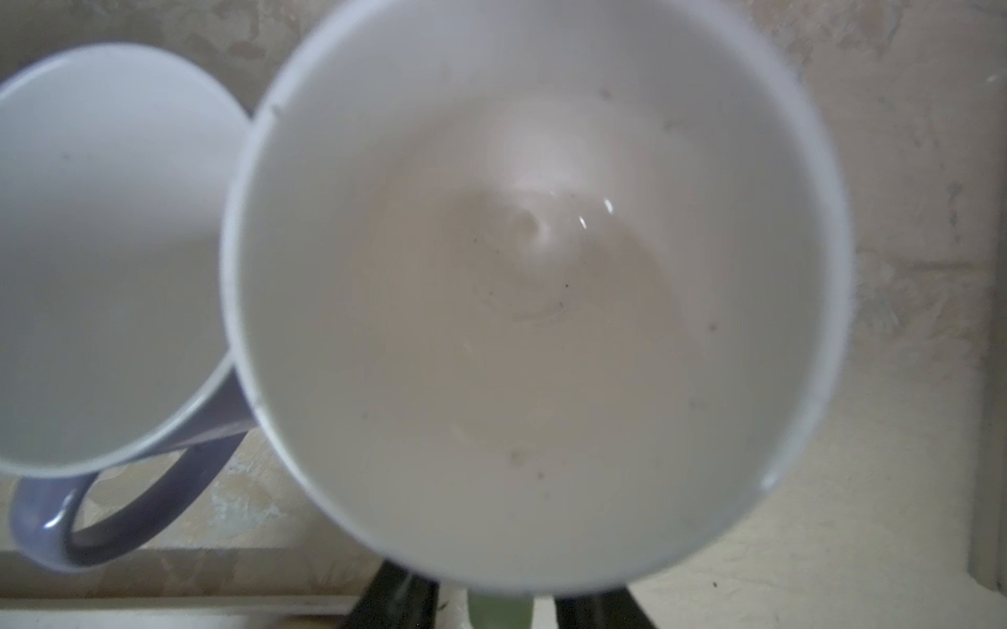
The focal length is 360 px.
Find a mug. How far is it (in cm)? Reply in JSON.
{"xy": [124, 132], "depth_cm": 9.4}
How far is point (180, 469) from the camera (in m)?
0.120
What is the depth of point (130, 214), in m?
0.109
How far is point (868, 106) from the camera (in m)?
0.157
